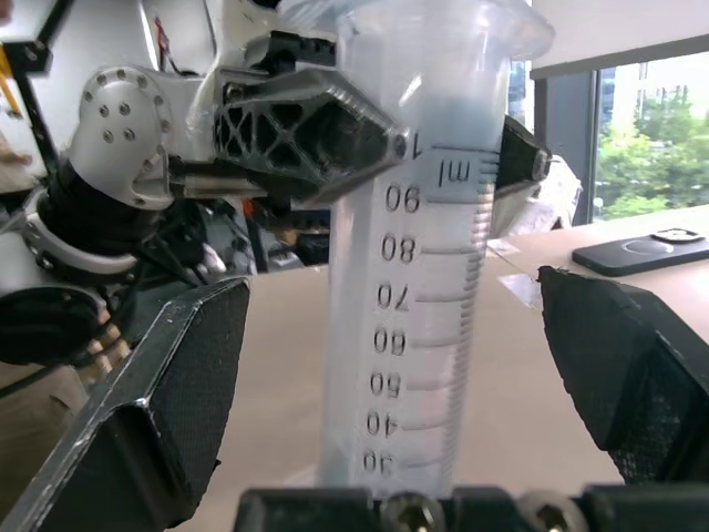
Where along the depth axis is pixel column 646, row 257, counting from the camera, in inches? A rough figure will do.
19 in from the camera.
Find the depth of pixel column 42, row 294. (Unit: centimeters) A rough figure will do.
About 25 cm.
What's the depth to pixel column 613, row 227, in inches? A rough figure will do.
Close to 24 in.
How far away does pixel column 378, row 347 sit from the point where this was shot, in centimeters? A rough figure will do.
It's roughly 10 cm from the lens.
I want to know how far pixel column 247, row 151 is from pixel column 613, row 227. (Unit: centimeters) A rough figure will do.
I'd say 66 cm.
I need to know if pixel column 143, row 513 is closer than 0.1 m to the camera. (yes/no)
Yes
